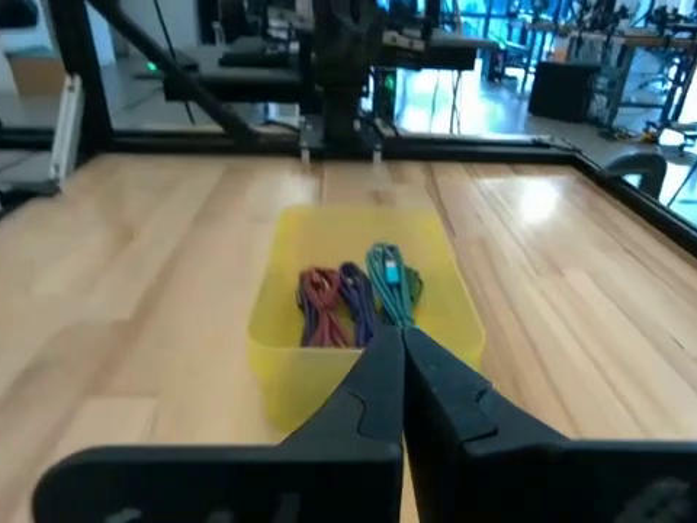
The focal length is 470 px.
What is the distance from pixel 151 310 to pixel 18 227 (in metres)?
0.229

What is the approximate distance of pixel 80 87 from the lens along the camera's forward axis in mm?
652

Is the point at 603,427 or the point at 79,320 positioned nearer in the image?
the point at 603,427

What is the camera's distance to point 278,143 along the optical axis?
0.714 meters

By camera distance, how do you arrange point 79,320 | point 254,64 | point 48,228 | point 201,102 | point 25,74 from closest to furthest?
1. point 79,320
2. point 48,228
3. point 201,102
4. point 254,64
5. point 25,74

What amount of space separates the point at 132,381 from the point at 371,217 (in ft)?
0.690

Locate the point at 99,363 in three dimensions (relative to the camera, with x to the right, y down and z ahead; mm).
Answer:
(-164, 67, 311)

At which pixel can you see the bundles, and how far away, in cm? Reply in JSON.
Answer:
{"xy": [359, 304], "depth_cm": 34.5}

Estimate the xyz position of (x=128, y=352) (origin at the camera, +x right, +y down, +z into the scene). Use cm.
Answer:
(-14.9, 6.2, 32.2)

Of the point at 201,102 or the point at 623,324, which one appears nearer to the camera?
the point at 623,324

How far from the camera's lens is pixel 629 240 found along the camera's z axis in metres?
0.509

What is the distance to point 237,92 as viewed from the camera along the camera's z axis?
3.316 ft

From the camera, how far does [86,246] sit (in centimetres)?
45.4

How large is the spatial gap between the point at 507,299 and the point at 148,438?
29.0 cm

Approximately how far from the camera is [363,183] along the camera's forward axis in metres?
0.631

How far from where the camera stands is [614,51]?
443.9cm

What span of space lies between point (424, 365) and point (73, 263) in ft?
1.401

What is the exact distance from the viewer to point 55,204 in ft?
1.762
